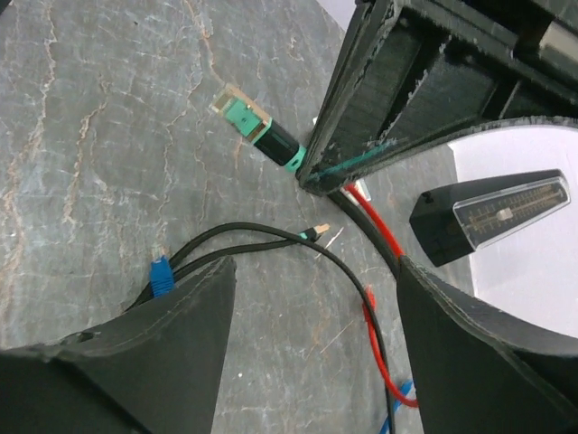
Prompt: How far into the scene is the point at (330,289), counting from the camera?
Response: 15.5 inches.

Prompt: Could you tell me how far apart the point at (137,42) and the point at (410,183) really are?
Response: 17.2 inches.

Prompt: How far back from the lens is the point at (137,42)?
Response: 12.5 inches.

